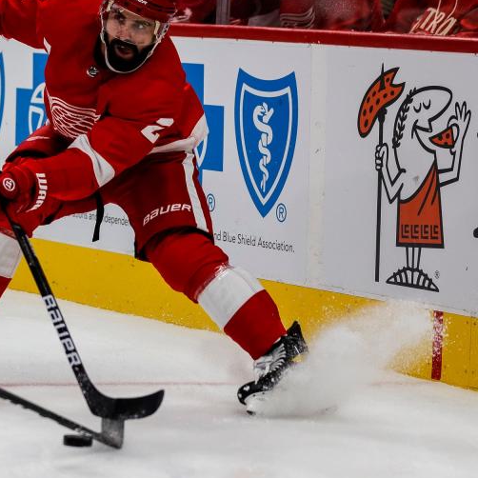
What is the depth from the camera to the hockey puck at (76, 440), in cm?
638.3
